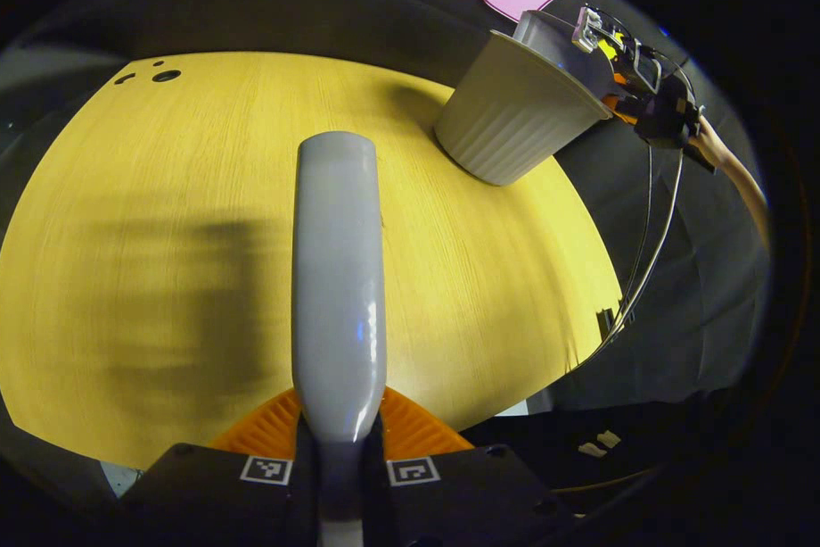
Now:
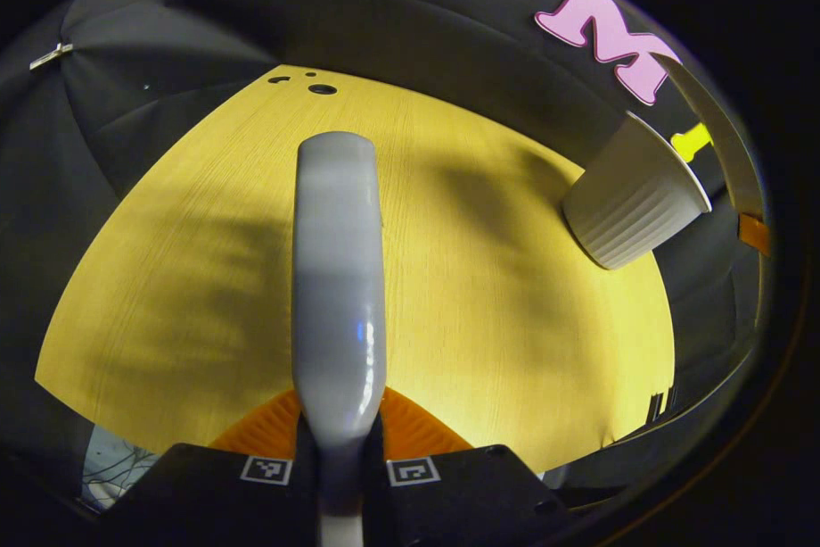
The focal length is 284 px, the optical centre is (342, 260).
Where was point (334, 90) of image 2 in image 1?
[179, 73]
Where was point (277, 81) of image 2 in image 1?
[123, 81]
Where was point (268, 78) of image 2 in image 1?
[115, 80]
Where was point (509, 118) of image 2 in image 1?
[371, 55]
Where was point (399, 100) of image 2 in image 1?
[246, 64]
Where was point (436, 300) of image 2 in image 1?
hidden
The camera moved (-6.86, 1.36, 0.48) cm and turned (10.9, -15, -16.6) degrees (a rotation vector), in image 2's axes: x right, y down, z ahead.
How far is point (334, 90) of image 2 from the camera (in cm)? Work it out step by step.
In image 1: (179, 73)
Lens distortion: too large to triangulate
Depth: about 47.7 cm
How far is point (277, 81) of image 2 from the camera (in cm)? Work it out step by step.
In image 1: (123, 81)
Lens distortion: too large to triangulate
Depth: about 47.1 cm
